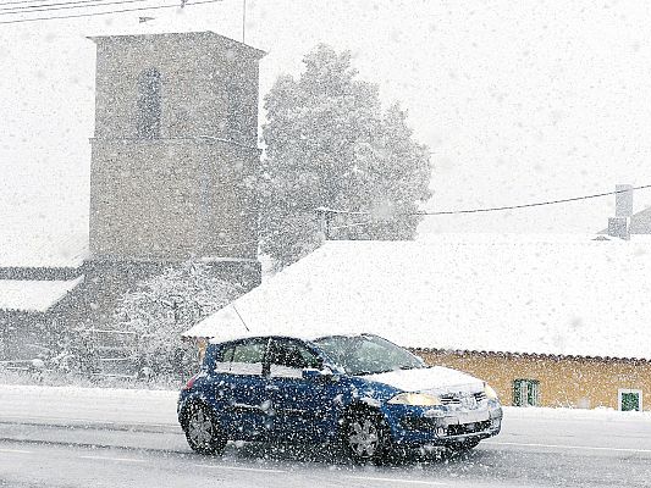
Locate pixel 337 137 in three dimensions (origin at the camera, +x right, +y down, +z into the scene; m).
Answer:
(0.62, -5.40, 64.12)

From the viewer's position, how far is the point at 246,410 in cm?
1578

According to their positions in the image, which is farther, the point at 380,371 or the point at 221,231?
the point at 221,231

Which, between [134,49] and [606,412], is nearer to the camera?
[606,412]

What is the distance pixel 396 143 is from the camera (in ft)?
212

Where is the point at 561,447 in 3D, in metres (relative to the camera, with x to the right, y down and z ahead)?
(2.97, 2.57, 15.99)

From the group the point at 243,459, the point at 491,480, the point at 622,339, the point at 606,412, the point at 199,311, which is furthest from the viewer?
the point at 199,311

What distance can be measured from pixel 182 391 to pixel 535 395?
18.0m

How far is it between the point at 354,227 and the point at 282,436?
45.9 metres

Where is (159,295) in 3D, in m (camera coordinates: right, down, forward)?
(-7.46, 2.33, 57.10)

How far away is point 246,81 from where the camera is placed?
62695 mm

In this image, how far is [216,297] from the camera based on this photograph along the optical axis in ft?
190

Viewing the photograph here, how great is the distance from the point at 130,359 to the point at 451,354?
22.3 m

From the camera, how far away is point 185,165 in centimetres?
6031

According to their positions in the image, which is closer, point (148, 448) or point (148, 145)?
point (148, 448)

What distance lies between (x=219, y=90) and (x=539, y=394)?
31.4m

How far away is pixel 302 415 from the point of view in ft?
49.8

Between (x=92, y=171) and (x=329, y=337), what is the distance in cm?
4843

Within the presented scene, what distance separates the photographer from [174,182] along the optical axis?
6054 centimetres

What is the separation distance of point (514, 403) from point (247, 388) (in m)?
18.7

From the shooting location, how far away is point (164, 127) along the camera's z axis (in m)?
60.9

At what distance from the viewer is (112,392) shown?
2711 centimetres

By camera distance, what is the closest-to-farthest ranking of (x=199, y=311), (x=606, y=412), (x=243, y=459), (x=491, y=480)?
1. (x=491, y=480)
2. (x=243, y=459)
3. (x=606, y=412)
4. (x=199, y=311)
